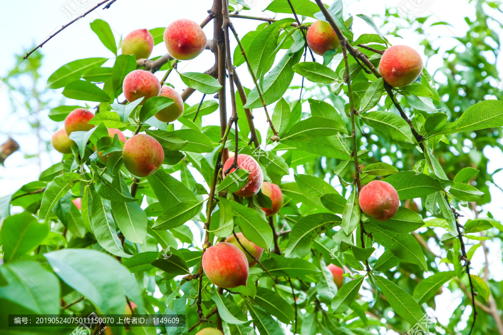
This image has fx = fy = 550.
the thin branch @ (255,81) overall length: 181 mm
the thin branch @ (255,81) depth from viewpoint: 771 mm
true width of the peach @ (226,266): 55 mm
